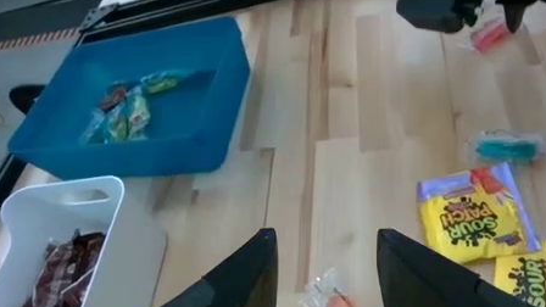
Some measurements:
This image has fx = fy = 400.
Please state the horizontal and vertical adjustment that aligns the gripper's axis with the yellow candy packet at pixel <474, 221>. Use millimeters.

right 127; down 77

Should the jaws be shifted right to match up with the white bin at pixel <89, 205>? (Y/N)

N

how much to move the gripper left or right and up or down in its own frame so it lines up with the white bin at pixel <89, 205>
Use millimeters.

left 206; down 99

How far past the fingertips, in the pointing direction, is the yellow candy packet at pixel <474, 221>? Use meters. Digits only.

0.171

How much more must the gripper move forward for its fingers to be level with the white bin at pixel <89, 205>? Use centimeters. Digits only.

24.8

